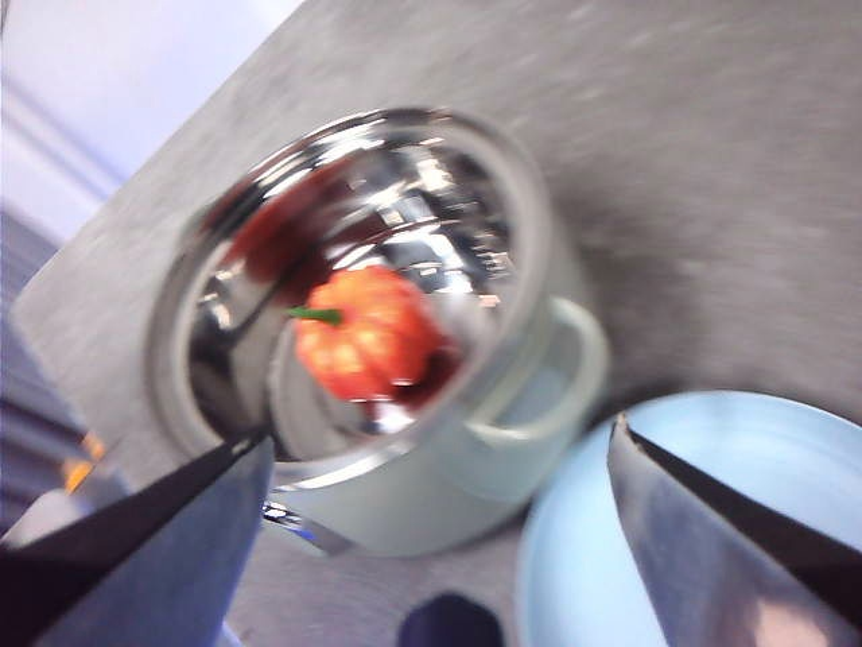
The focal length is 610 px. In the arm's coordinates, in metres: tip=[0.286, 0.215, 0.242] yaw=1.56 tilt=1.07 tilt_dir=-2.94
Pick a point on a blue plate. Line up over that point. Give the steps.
Blue plate: pixel (593, 553)
Going straight down, the gripper lands at: (593, 639)
Offset right in the image ≈ 0.006 m
Offset up in the image ≈ 0.040 m
Image right, in the arm's axes = (cos(yaw), sin(yaw)) = (cos(1.56), sin(1.56)) = (0.011, 1.000)
Image up, in the arm's axes = (-sin(yaw), cos(yaw)) = (-1.000, 0.011)
Move = offset right × image right + offset up × image up = 0.006 × (0.011, 1.000) + 0.040 × (-1.000, 0.011) = (-0.040, 0.006) m
New position = tip + move = (0.286, 0.215) + (-0.040, 0.006) = (0.246, 0.221) m
Distance to move = √((-0.040)² + 0.006²) = 0.040 m
Lined up to begin with (within 0.02 m)? 0.040 ≥ 0.02, so no
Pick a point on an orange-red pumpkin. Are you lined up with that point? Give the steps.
Orange-red pumpkin: pixel (364, 333)
Going straight down, the gripper lands at: (593, 639)
Offset right in the image ≈ -0.090 m
Offset up in the image ≈ 0.138 m
Image right, in the arm's axes = (cos(yaw), sin(yaw)) = (cos(1.56), sin(1.56)) = (0.011, 1.000)
Image up, in the arm's axes = (-sin(yaw), cos(yaw)) = (-1.000, 0.011)
Move = offset right × image right + offset up × image up = -0.090 × (0.011, 1.000) + 0.138 × (-1.000, 0.011) = (-0.139, -0.088) m
New position = tip + move = (0.286, 0.215) + (-0.139, -0.088) = (0.147, 0.127) m
Distance to move = √((-0.139)² + (-0.088)²) = 0.165 m
Lined up (within 0.02 m)? 0.165 ≥ 0.02, so no
